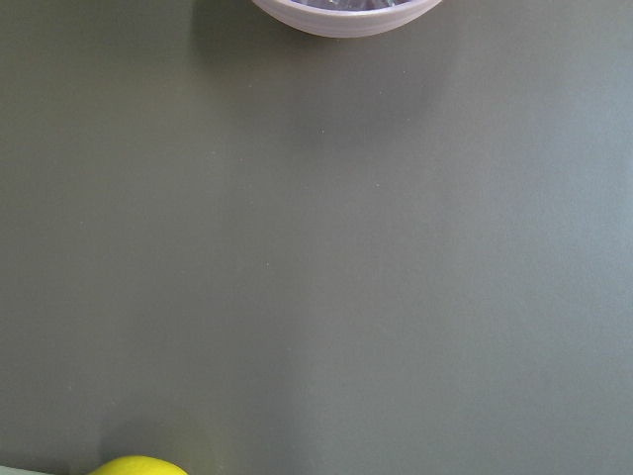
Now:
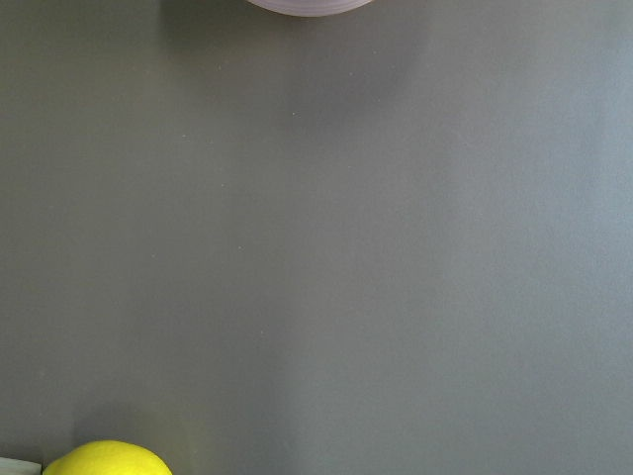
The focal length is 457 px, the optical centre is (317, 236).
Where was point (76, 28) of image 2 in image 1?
[110, 45]
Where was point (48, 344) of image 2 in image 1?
[78, 359]
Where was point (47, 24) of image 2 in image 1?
[82, 41]
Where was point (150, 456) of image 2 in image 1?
[178, 472]
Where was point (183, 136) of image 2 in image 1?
[214, 153]
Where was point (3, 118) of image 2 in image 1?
[36, 133]
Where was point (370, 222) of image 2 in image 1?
[399, 240]
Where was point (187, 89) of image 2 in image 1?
[219, 107]
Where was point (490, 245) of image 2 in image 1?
[518, 264]
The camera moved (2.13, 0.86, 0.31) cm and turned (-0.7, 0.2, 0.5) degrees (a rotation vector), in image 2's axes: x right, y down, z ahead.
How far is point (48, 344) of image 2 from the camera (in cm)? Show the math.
Same point in image 1: (78, 359)
Lens distortion: small
Corrected for the turn = (78, 359) rotated by (0.7, -0.2, -0.5) degrees = (78, 355)
Shift in x = 78 - 48 = 30 px
Pixels from centre = 78 - 317 = -239 px
Depth = (focal length × move right - pixels from centre × move ahead) / shift = (457 × 2.13 - (-239) × 0.31) / 30 = (973.41 - (-74.09)) / 30 = 1047.5 / 30 = 34.9 cm
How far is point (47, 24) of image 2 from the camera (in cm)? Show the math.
Same point in image 1: (82, 41)
Lens distortion: small
Corrected for the turn = (82, 41) rotated by (0.7, -0.2, -0.5) degrees = (77, 36)
Shift in x = 77 - 47 = 30 px
Pixels from centre = 77 - 317 = -240 px
Depth = (focal length × move right - pixels from centre × move ahead) / shift = (457 × 2.13 - (-240) × 0.31) / 30 = (973.41 - (-74.4)) / 30 = 1047.81 / 30 = 34.9 cm
